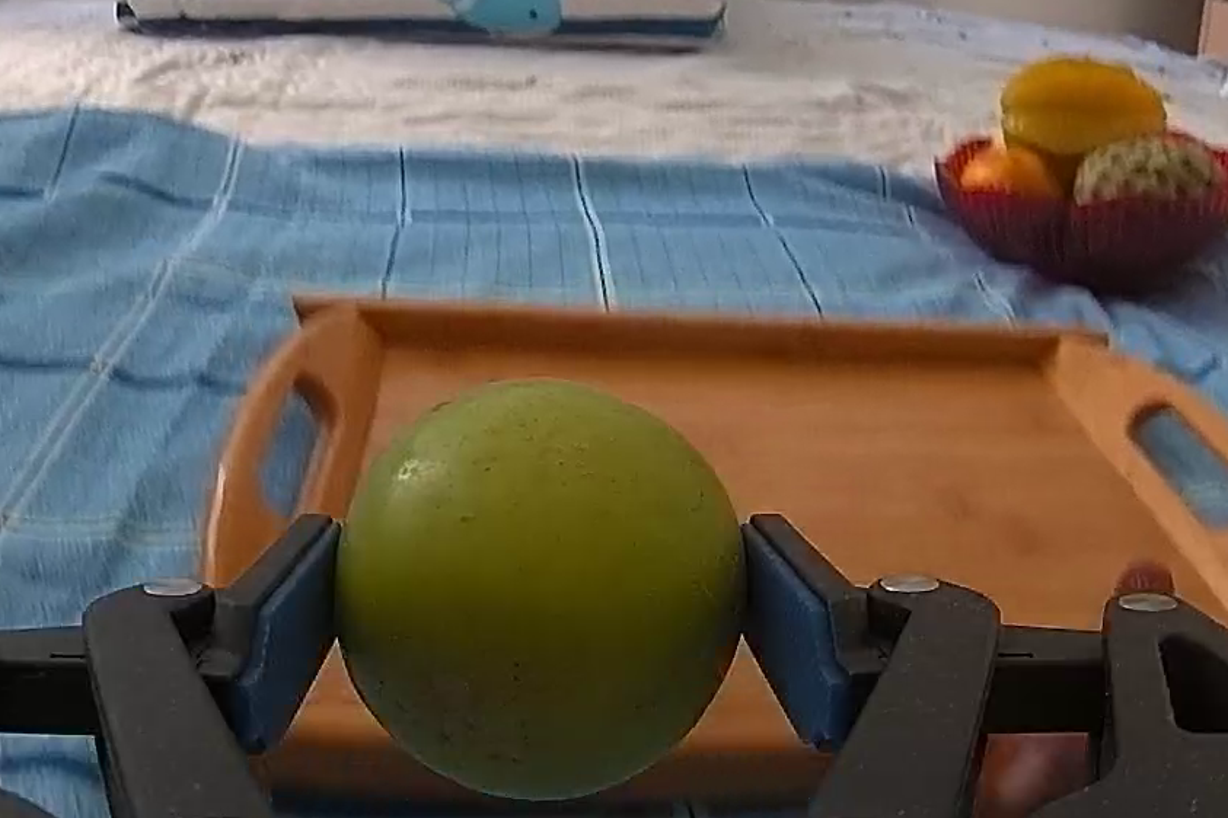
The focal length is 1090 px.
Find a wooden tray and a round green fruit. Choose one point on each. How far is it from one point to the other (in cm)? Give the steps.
Wooden tray: pixel (860, 418), depth ~ 43.0 cm
Round green fruit: pixel (539, 520), depth ~ 12.2 cm
Offset across the image ~ 13.1 cm
Depth offset = 43.0 - 12.2 = 30.8 cm
Total distance = sqrt(offset across the image**2 + depth offset**2) = sqrt(13.1**2 + 30.8**2) = 33.5 cm
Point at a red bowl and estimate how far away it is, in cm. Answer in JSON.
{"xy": [1093, 229], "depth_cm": 58.9}
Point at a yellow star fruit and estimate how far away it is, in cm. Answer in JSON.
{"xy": [1085, 101], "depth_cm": 63.7}
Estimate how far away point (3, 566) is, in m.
0.301
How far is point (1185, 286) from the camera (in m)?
0.611
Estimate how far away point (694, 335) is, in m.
0.473
